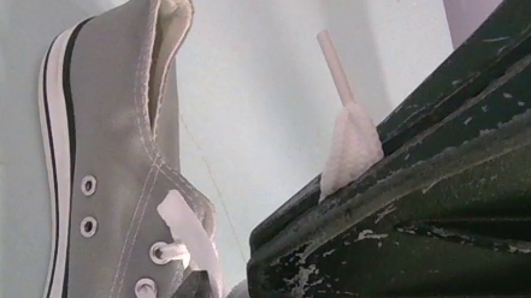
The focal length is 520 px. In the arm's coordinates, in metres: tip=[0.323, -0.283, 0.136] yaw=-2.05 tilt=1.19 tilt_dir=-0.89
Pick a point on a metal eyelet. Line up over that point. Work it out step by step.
Metal eyelet: at (88, 226)
Where the gripper would land: (234, 283)
Offset right in the image ≈ 0.001 m
Offset up in the image ≈ 0.024 m
Image right, in the arm's axes = (cos(yaw), sin(yaw)) = (cos(-2.05), sin(-2.05)) = (-0.461, -0.887)
Image up, in the arm's axes = (-sin(yaw), cos(yaw)) = (0.887, -0.461)
Move = offset right * image right + offset up * image up = 0.001 * (-0.461, -0.887) + 0.024 * (0.887, -0.461) = (0.021, -0.012) m
Goal = tip + move = (0.323, -0.283) + (0.021, -0.012) = (0.344, -0.295) m
Length of the move = sqrt(0.021^2 + (-0.012)^2) = 0.024 m
Already lined up (within 0.02 m)? 0.024 >= 0.02, so no
